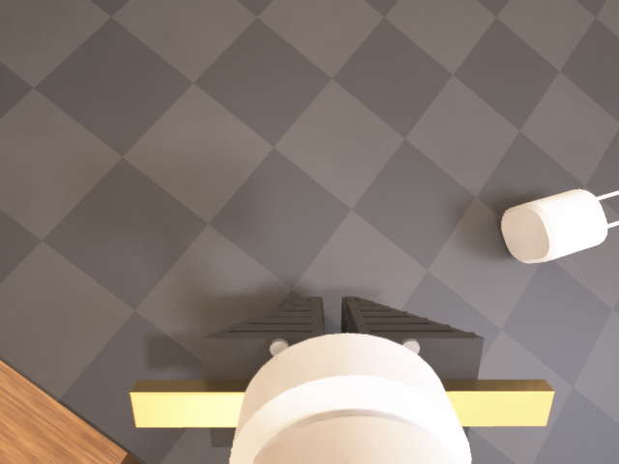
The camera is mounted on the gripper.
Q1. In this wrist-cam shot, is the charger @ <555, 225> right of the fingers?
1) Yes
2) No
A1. 1

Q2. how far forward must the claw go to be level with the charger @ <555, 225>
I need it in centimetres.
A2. 1.5cm

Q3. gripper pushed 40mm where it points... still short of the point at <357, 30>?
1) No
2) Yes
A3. 2

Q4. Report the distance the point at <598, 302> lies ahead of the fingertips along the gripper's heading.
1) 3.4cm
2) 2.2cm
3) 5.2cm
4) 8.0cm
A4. 1

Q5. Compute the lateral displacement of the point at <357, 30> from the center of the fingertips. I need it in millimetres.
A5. right 15mm

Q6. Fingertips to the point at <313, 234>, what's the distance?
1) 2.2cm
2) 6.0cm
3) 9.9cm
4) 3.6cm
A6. 4

